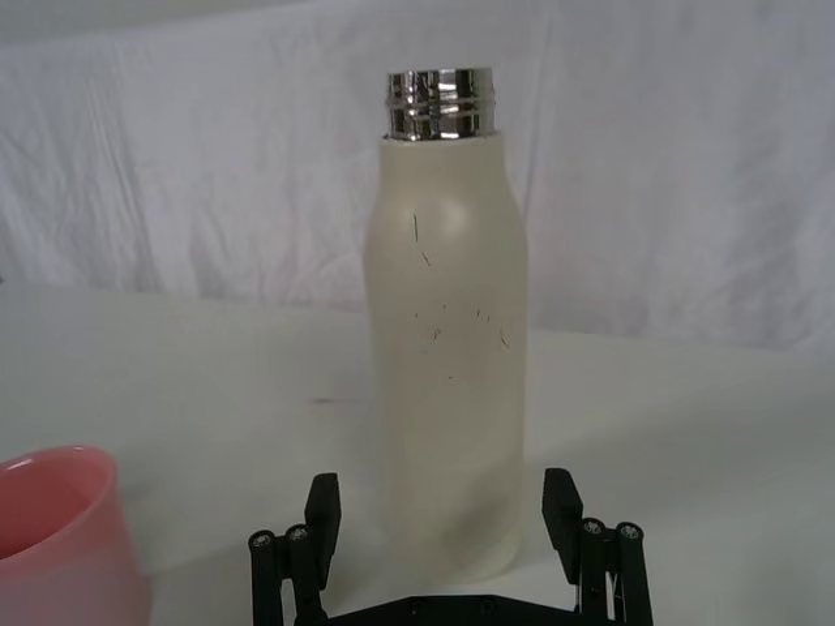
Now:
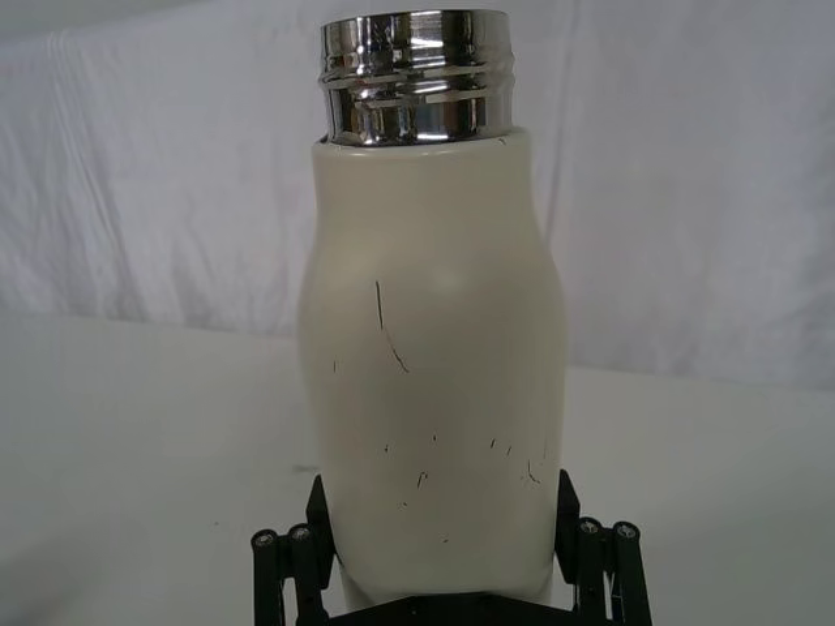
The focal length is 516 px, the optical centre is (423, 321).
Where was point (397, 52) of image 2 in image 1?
[430, 90]
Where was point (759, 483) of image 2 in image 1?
[678, 409]
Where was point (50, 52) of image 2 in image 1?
[87, 52]
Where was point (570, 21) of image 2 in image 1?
[543, 45]
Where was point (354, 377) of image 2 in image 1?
[401, 272]
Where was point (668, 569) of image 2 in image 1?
[604, 462]
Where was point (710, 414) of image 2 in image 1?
[648, 364]
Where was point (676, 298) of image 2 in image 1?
[627, 275]
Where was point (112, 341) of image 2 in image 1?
[138, 309]
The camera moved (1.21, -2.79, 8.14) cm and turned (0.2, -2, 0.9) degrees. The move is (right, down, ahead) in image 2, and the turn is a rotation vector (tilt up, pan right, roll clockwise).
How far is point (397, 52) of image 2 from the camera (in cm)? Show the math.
In image 1: (430, 90)
Lens distortion: small
Without the rotation = (430, 90) rotated by (-0.2, 2, -0.9) degrees = (444, 92)
Shift in x = 444 − 397 = 47 px
Pixels from centre = 444 − 423 = 21 px
Depth = (focal length × move right − pixels from centre × move ahead) ÷ shift = (516 × 1.21 − 21 × 8.14) ÷ 47 = (624.36 − 170.94) ÷ 47 = 453.42 ÷ 47 = 9.6 cm
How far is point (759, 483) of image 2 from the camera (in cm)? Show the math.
In image 1: (678, 409)
Lens distortion: small
Without the rotation = (678, 409) rotated by (-0.2, 2, -0.9) degrees = (702, 408)
Shift in y = 408 − 483 = -75 px
Pixels from centre = 408 − 321 = 87 px
Depth = (focal length × move down − pixels from centre × move ahead) ÷ shift = (516 × (-2.79) − 87 × 8.14) ÷ (-75) = (-1439.64 − 708.18) ÷ (-75) = -2147.82 ÷ (-75) = 28.6 cm
